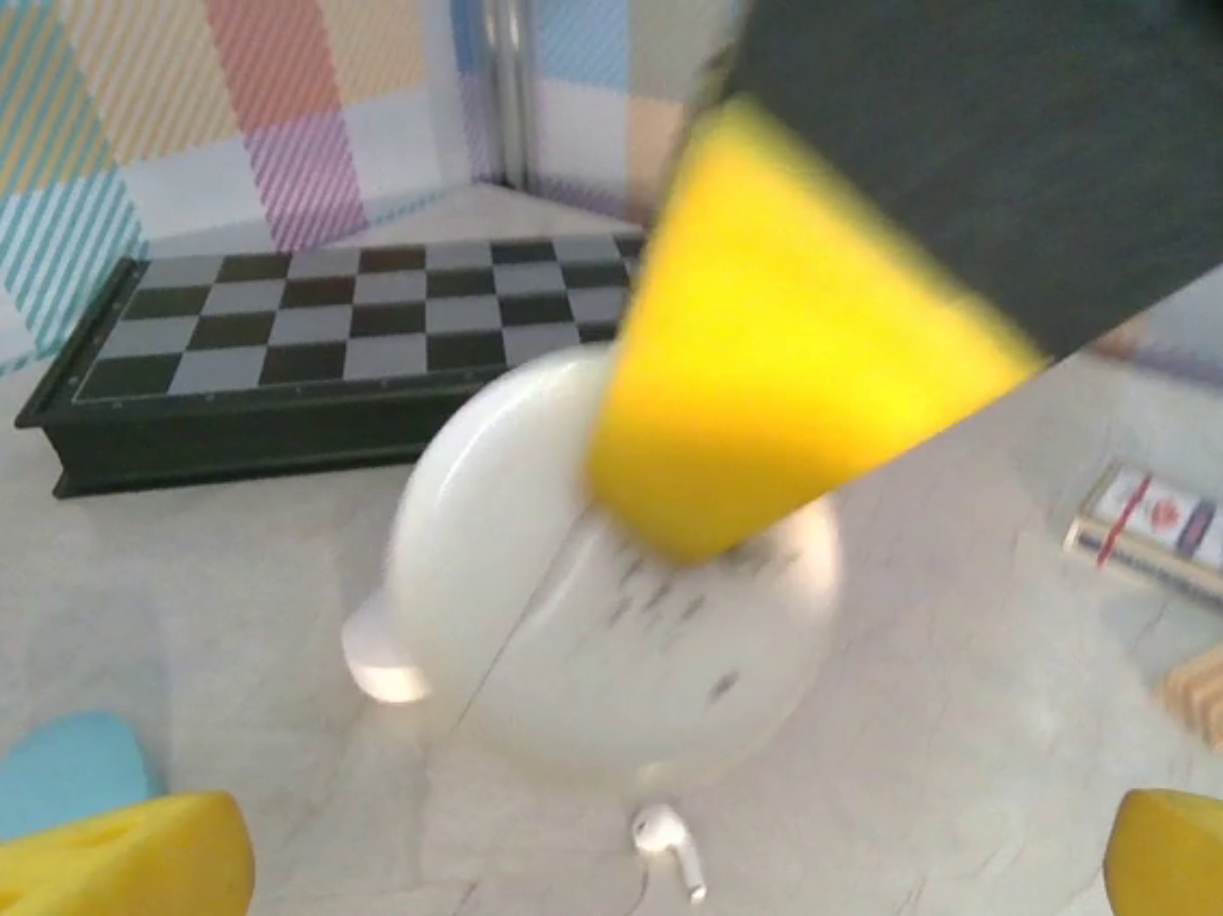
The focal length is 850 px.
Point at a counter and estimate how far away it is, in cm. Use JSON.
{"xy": [964, 865], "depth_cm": 27.5}
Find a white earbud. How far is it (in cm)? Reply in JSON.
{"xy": [673, 847], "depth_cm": 27.6}
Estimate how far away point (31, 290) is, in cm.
50.4
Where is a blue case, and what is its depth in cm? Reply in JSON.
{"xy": [68, 768], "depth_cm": 26.2}
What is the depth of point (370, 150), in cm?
67.4
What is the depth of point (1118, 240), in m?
0.068
